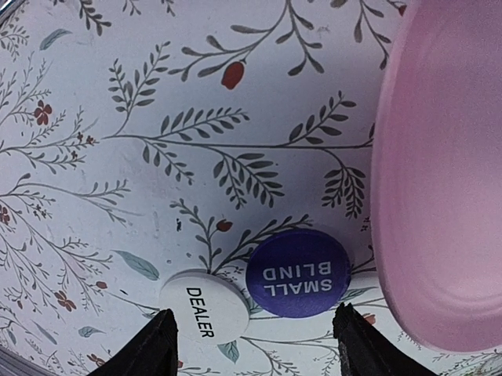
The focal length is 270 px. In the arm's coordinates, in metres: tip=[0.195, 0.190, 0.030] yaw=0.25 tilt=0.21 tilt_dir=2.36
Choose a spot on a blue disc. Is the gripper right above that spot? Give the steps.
Blue disc: at (299, 269)
Spot straight below the gripper: (260, 291)
Offset right in the picture ≈ 0.016 m
Offset up in the picture ≈ 0.011 m
Picture right, in the arm's axes = (cos(yaw), sin(yaw)) = (cos(0.25), sin(0.25)) = (0.969, 0.247)
Picture up, in the arm's axes = (-sin(yaw), cos(yaw)) = (-0.247, 0.969)
Move = offset right × picture right + offset up × picture up = 0.016 × (0.969, 0.247) + 0.011 × (-0.247, 0.969) = (0.013, 0.015) m
New position = tip + move = (0.195, 0.190) + (0.013, 0.015) = (0.208, 0.205) m
Distance to move = √(0.013² + 0.015²) = 0.01985 m
Lined up (within 0.02 m)? 0.01985 < 0.02, so yes
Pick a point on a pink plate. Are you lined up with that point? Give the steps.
Pink plate: at (436, 183)
Spot straight below the gripper: (260, 291)
Offset right in the picture ≈ 0.073 m
Offset up in the picture ≈ 0.050 m
Picture right, in the arm's axes = (cos(yaw), sin(yaw)) = (cos(0.25), sin(0.25)) = (0.969, 0.247)
Picture up, in the arm's axes = (-sin(yaw), cos(yaw)) = (-0.247, 0.969)
Move = offset right × picture right + offset up × picture up = 0.073 × (0.969, 0.247) + 0.050 × (-0.247, 0.969) = (0.058, 0.066) m
New position = tip + move = (0.195, 0.190) + (0.058, 0.066) = (0.253, 0.256) m
Distance to move = √(0.058² + 0.066²) = 0.088 m
Lined up (within 0.02 m)? 0.088 ≥ 0.02, so no
